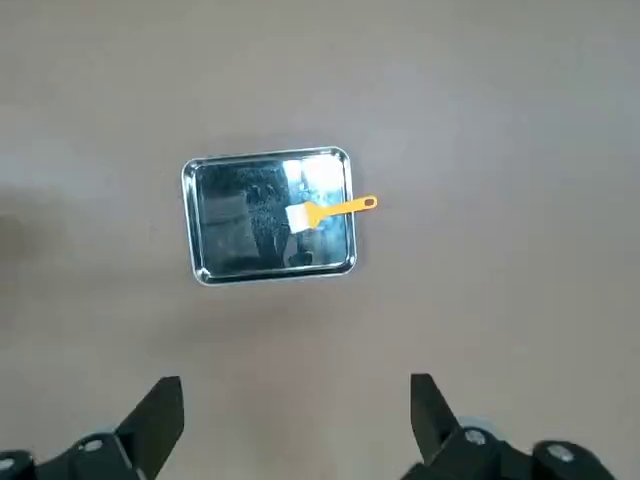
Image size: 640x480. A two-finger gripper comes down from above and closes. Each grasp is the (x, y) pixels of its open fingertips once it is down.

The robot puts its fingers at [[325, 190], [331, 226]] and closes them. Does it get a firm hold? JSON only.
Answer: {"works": false, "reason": "slips"}

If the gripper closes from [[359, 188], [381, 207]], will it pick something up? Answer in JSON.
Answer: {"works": true}

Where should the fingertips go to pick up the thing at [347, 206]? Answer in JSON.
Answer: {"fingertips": [[348, 193], [354, 218]]}

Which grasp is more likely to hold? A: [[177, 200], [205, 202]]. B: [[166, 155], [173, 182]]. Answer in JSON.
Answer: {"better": "A", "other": "misses"}

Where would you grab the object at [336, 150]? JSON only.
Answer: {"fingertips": [[179, 210], [206, 208]]}

